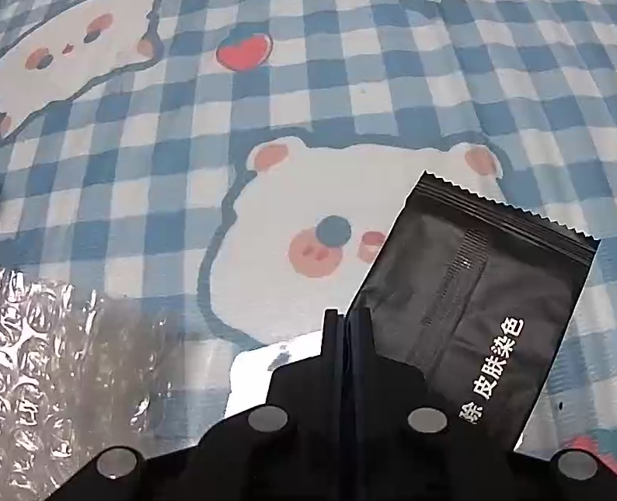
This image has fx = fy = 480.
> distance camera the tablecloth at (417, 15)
18.1 centimetres
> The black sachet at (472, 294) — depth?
11.0 centimetres
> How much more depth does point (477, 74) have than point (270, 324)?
2.7 centimetres
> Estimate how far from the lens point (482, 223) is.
11.6 centimetres
